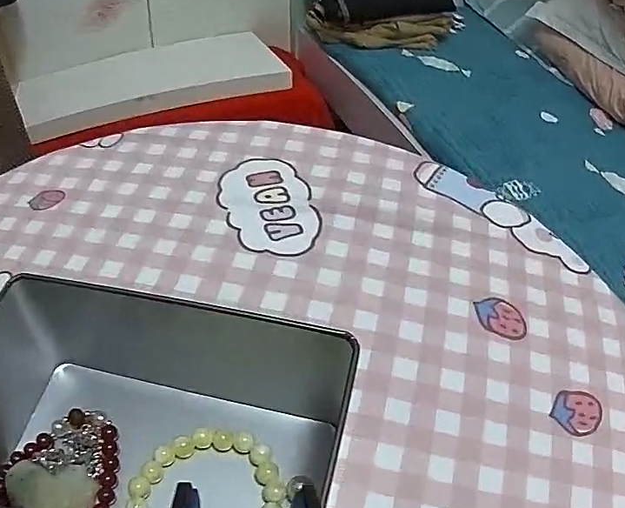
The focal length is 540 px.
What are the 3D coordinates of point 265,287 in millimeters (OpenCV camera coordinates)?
(-25, 18, 288)

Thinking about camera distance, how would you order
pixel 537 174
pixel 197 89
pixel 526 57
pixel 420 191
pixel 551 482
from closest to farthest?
1. pixel 551 482
2. pixel 420 191
3. pixel 537 174
4. pixel 197 89
5. pixel 526 57

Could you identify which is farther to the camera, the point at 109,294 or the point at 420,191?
the point at 420,191

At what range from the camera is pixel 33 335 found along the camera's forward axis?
0.708ft

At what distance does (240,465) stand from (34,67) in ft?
4.401

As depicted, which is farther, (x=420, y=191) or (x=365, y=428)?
(x=420, y=191)

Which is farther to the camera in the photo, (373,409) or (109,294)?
(373,409)

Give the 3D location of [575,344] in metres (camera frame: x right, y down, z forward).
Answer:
(0.148, 0.043, 0.274)

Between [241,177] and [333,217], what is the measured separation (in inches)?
2.79

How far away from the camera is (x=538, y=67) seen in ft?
4.157

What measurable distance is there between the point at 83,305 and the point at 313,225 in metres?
0.159

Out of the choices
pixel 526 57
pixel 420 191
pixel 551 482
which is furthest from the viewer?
pixel 526 57

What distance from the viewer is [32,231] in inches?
12.48

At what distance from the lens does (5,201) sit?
34.1 cm

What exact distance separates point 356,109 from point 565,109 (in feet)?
1.585

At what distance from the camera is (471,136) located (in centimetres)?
96.1

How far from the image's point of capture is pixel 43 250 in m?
0.305

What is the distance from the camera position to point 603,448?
0.228 m

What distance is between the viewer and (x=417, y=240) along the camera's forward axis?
32.3 cm

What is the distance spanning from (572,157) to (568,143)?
52mm

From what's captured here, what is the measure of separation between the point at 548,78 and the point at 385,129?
52.2 cm

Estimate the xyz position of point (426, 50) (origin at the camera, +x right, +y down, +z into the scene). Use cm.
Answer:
(28.5, -50.5, 123.8)

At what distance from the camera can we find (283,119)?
1201 millimetres
